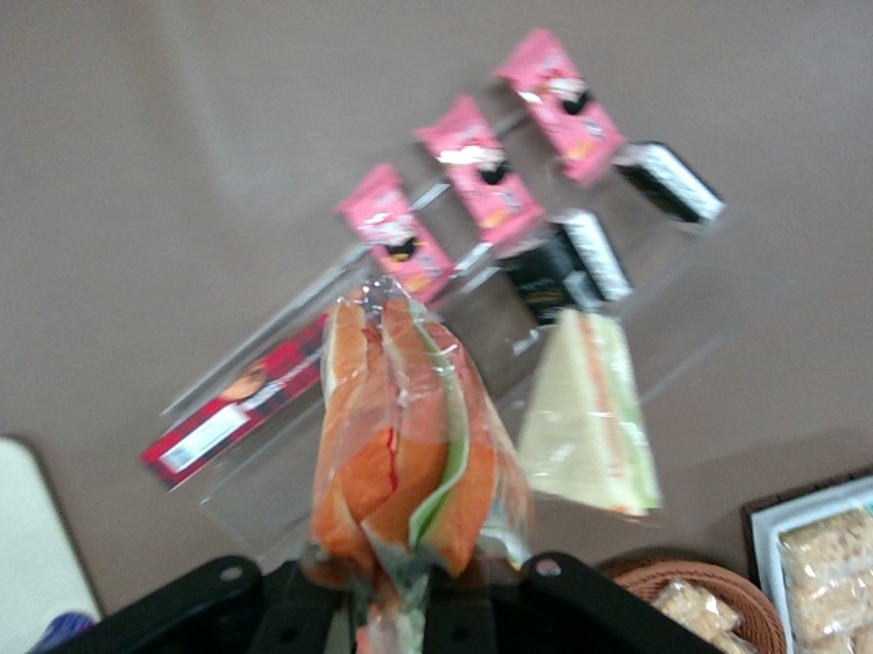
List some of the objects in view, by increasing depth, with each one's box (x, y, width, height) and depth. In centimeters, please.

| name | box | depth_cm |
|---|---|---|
| black snack package | [612, 142, 112, 81] | 39.7 |
| black snack package | [501, 211, 131, 113] | 41.0 |
| red snack box | [140, 316, 185, 172] | 42.9 |
| pink snack package | [495, 29, 130, 158] | 44.9 |
| pink snack package | [416, 95, 128, 150] | 45.6 |
| pink snack package | [337, 164, 116, 140] | 45.8 |
| white board | [0, 436, 100, 218] | 55.5 |
| clear plastic tray | [165, 114, 625, 456] | 57.1 |
| brown wicker basket | [612, 560, 175, 94] | 60.1 |

